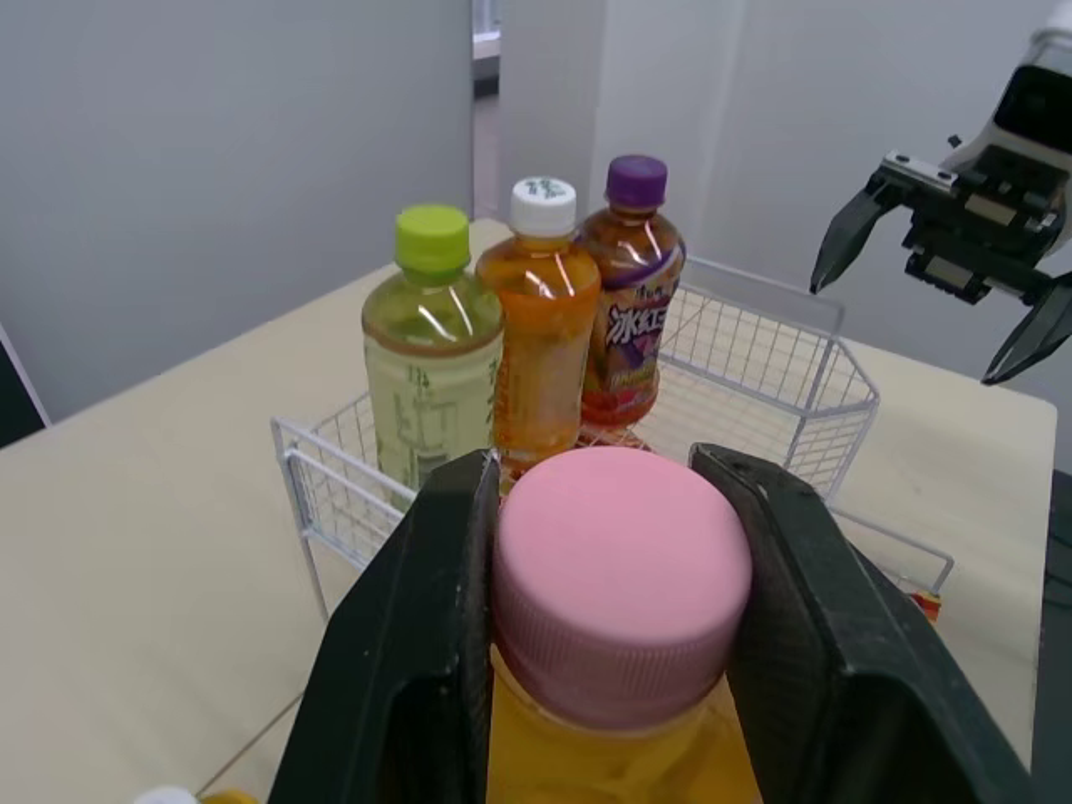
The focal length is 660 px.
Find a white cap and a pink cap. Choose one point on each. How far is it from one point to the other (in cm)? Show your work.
White cap: at (541, 200), depth ≈ 26.9 cm
Pink cap: at (623, 561), depth ≈ 7.5 cm
Difference across the image ≈ 10.2 cm
Depth difference = 26.9 − 7.5 = 19.4 cm
Straight-line distance = √(difference across the image² + depth difference²) = √(10.2² + 19.4²) = 21.9 cm
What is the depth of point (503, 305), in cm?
28.5
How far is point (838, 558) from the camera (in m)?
0.067
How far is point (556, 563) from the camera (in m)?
0.074
